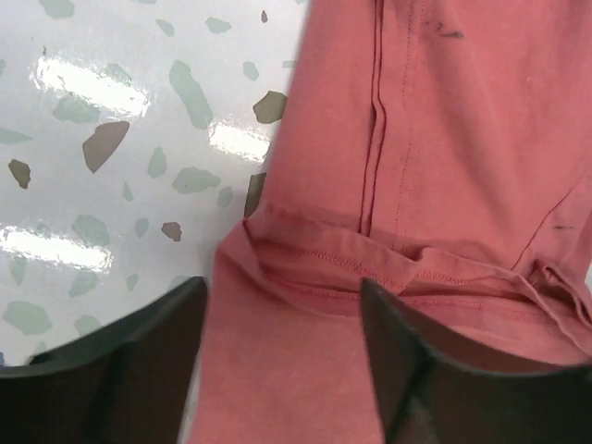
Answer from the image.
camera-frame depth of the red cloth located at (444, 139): 8.5 in.
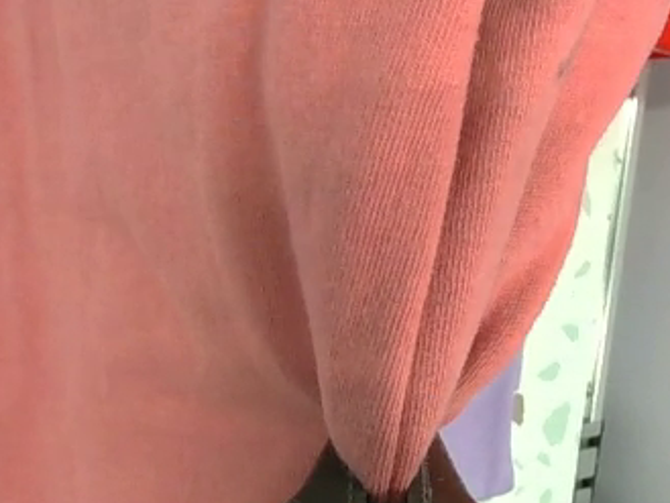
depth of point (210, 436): 6.3 in.
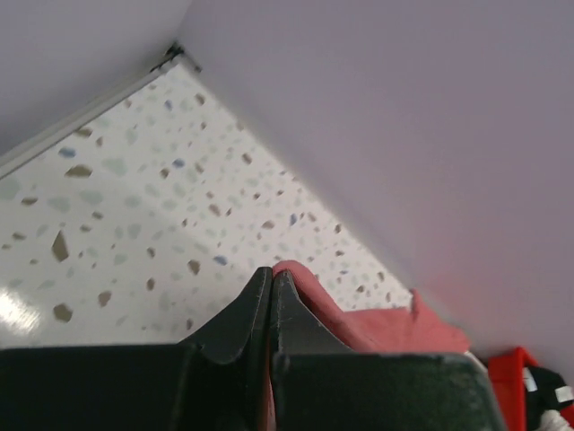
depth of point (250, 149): 22.6 in.
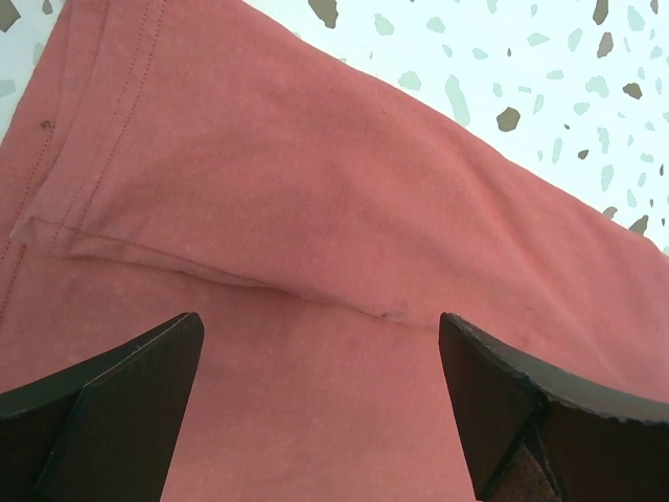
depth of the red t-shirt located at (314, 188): 8.5 in.
